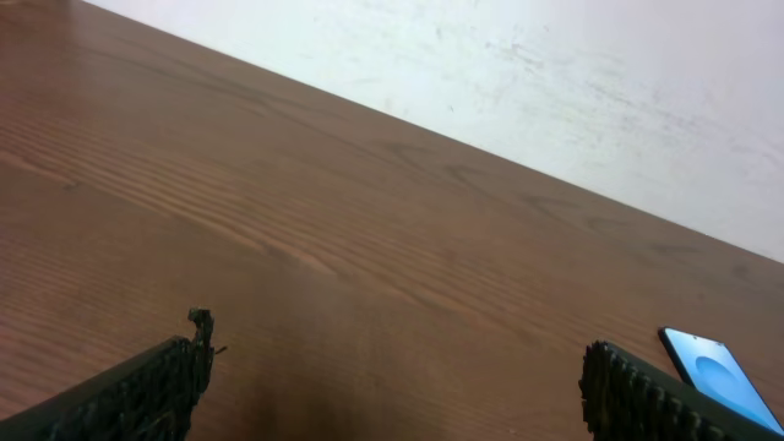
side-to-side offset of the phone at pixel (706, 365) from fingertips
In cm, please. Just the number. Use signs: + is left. -28.7
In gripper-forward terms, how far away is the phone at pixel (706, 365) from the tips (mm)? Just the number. 197
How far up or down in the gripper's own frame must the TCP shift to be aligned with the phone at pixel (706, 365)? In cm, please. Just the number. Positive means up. -20.7
